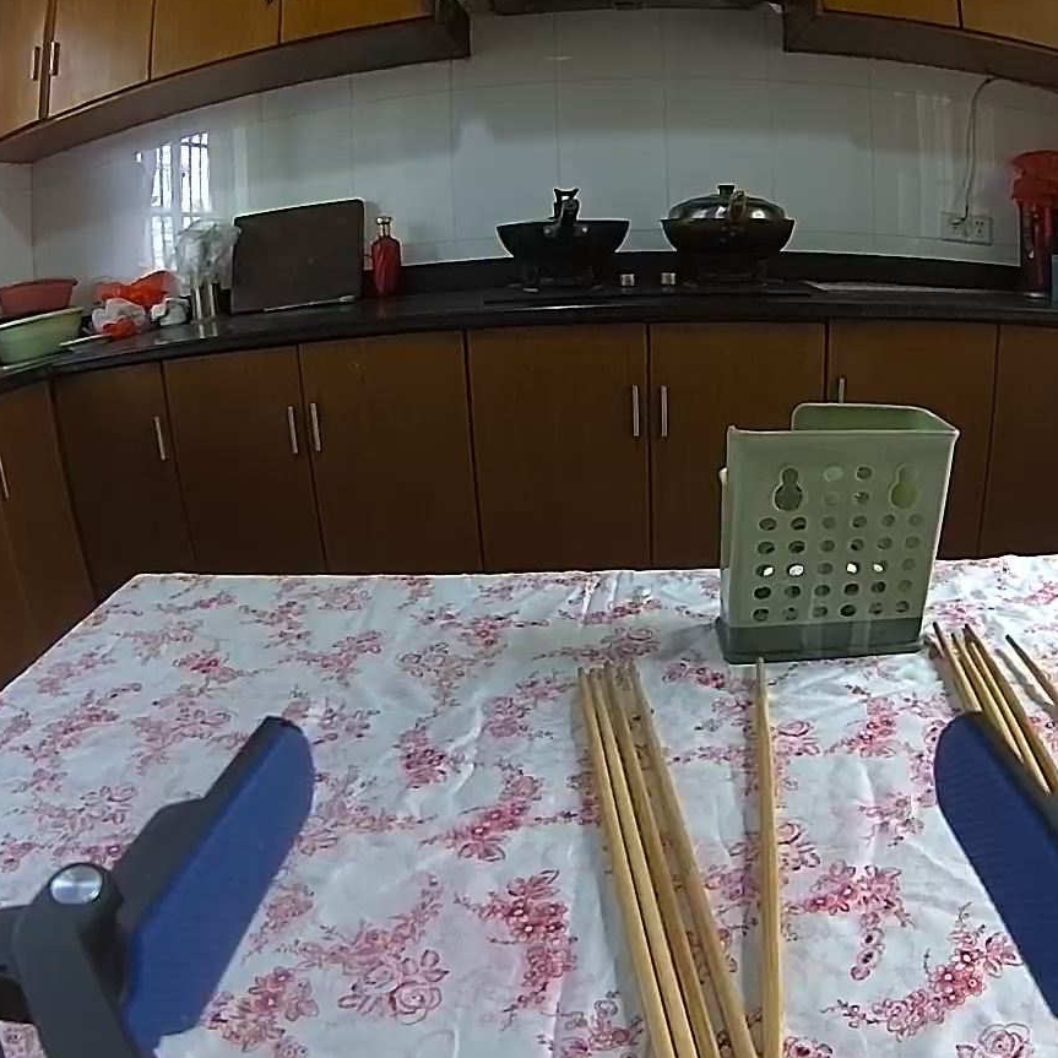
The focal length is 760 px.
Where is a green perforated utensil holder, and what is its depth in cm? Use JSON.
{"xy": [831, 505], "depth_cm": 40.6}
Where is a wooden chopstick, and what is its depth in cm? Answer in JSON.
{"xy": [647, 726], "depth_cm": 37.5}
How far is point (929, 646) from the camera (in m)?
0.448
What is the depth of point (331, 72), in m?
1.737
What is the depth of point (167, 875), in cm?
7.0
